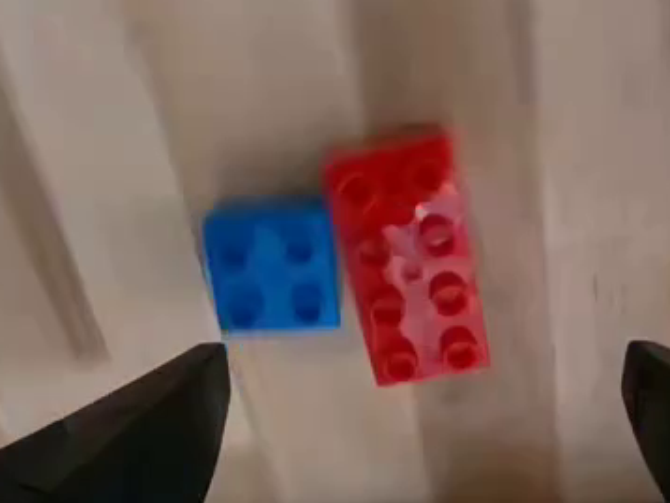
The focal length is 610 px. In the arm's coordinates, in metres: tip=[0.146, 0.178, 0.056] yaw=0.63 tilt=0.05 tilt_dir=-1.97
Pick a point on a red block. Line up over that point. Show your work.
Red block: at (397, 206)
Where the gripper would land: (424, 268)
Error right in the image ≈ -0.007 m
Error up in the image ≈ 0.016 m
Image right, in the arm's axes = (cos(yaw), sin(yaw)) = (cos(0.63), sin(0.63)) = (0.808, 0.589)
Image up, in the arm's axes = (-sin(yaw), cos(yaw)) = (-0.589, 0.808)
Move = error right · image right + error up · image up = -0.007 · (0.808, 0.589) + 0.016 · (-0.589, 0.808) = (-0.015, 0.009) m
New position = tip + move = (0.146, 0.178) + (-0.015, 0.009) = (0.131, 0.187) m
Length of the move = √((-0.015)² + 0.009²) = 0.017 m
Lined up to begin with (within 0.02 m)? 0.017 < 0.02, so yes
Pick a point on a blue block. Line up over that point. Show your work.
Blue block: at (270, 240)
Where the gripper would land: (424, 268)
Error right in the image ≈ -0.037 m
Error up in the image ≈ 0.006 m
Image right, in the arm's axes = (cos(yaw), sin(yaw)) = (cos(0.63), sin(0.63)) = (0.808, 0.589)
Image up, in the arm's axes = (-sin(yaw), cos(yaw)) = (-0.589, 0.808)
Move = error right · image right + error up · image up = -0.037 · (0.808, 0.589) + 0.006 · (-0.589, 0.808) = (-0.033, -0.017) m
New position = tip + move = (0.146, 0.178) + (-0.033, -0.017) = (0.113, 0.161) m
Length of the move = √((-0.033)² + (-0.017)²) = 0.037 m
Lined up to begin with (within 0.02 m)? 0.037 ≥ 0.02, so no
